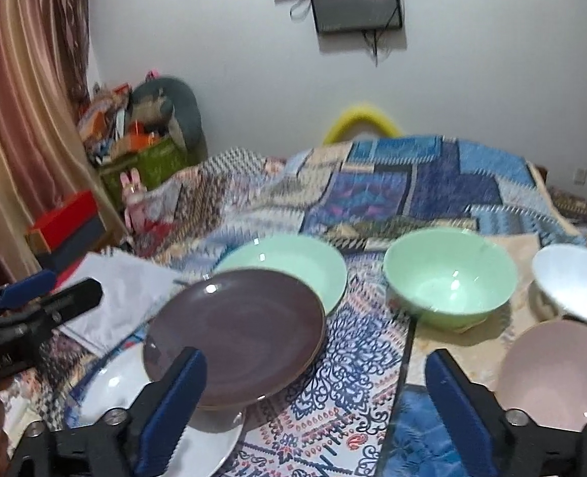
The distance between the lens and the green plate seen at [291, 260] is 43.7cm.
Of the surface at [424, 84] and the purple plate seen at [235, 332], the one nearer the lens is the purple plate seen at [235, 332].
Looking through the camera, the patchwork cover seen at [425, 179] is about 67.7cm away.
Comparing how far the green bowl seen at [449, 276] and the white plate seen at [120, 393] are from the camera, the nearer is the white plate.
Comparing the pink bowl seen at [572, 382] and the white bowl seen at [580, 286], the more distant object is the white bowl.
